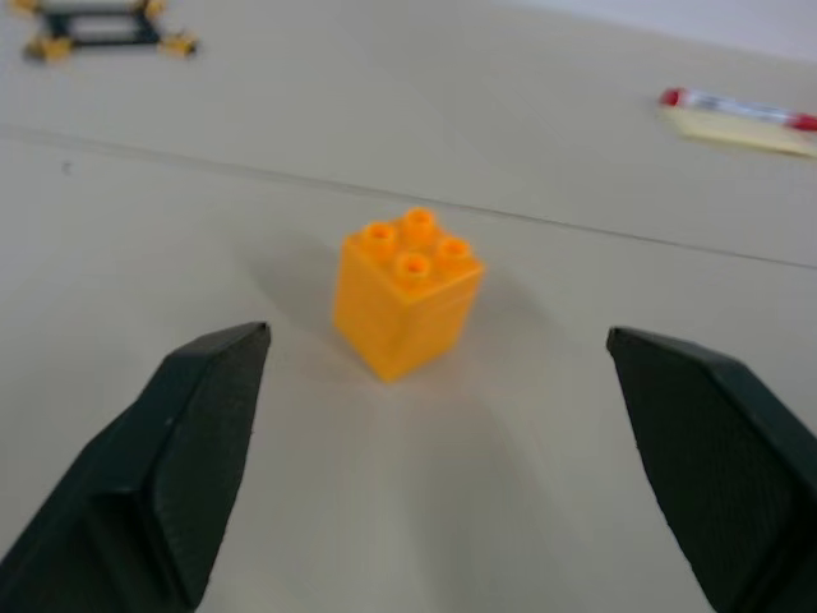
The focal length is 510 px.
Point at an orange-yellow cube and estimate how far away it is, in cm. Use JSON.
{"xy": [410, 277], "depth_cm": 15.0}
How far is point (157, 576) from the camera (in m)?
0.062
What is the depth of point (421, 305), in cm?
15.2
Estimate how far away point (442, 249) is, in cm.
16.0
